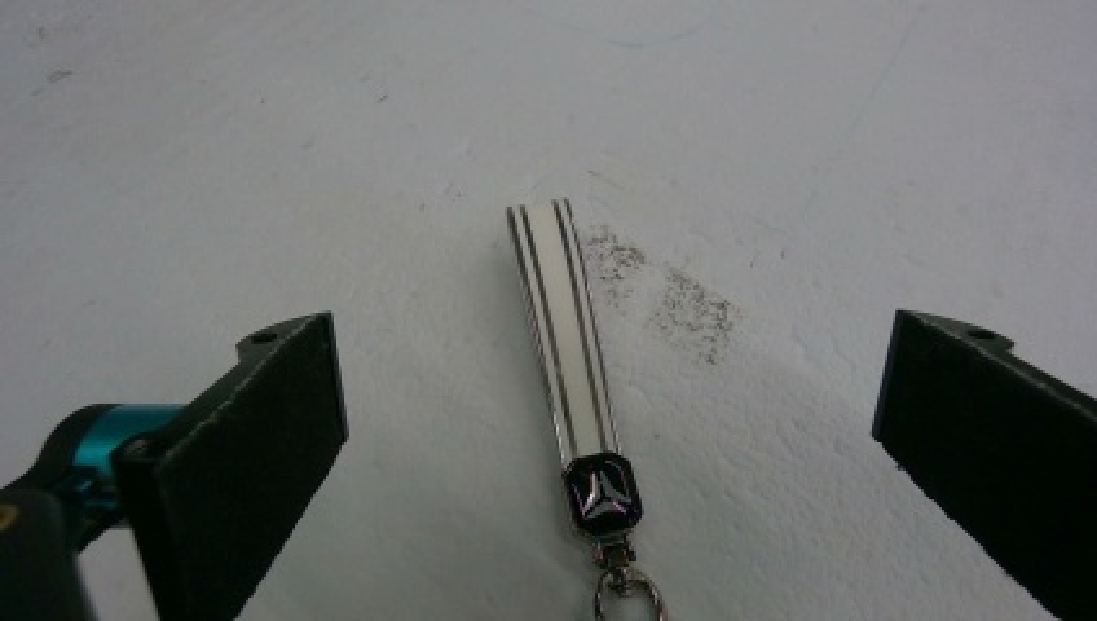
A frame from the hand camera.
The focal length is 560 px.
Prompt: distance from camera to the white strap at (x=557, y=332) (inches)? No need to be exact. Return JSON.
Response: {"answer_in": 5}

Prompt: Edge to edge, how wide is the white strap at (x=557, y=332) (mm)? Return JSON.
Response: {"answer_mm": 15}

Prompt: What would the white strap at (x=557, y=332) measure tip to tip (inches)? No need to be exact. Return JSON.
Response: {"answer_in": 3}

